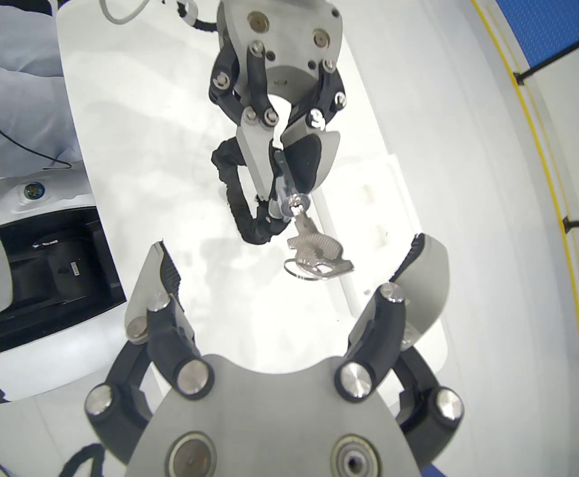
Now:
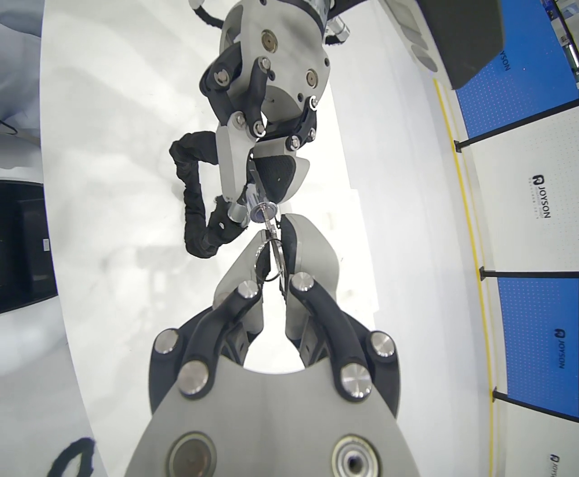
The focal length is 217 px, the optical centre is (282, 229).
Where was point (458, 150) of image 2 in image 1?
[521, 82]
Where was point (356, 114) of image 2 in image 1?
[389, 67]
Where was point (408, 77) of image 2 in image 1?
[444, 10]
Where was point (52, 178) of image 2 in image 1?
[103, 201]
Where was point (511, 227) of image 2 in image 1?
out of view
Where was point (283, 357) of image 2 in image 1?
[336, 338]
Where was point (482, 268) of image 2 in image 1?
[566, 219]
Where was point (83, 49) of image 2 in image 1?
[105, 80]
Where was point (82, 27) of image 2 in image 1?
[99, 59]
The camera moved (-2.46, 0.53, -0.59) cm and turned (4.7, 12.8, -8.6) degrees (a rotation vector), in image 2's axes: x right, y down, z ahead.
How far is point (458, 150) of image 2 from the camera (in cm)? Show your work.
In image 1: (521, 82)
Lens distortion: too large to triangulate
Depth by eye ~ 224.0 cm
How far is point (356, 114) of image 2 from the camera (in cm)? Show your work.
In image 1: (389, 67)
Lens distortion: too large to triangulate
Depth by eye ~ 147.8 cm
